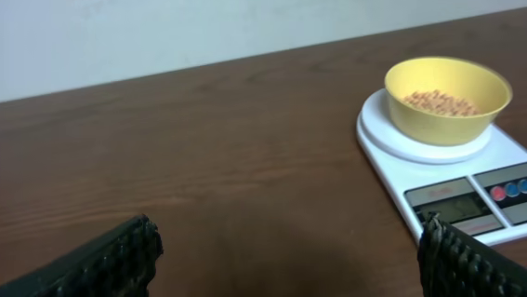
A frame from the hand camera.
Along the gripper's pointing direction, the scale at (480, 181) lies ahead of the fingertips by 16.4 cm.
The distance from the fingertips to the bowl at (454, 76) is 33.0 cm.
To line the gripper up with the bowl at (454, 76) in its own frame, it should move 18.9 cm right and 2.6 cm down.
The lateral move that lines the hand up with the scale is 18.0 cm right.
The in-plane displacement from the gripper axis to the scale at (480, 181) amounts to 18.0 cm right and 9.7 cm down.
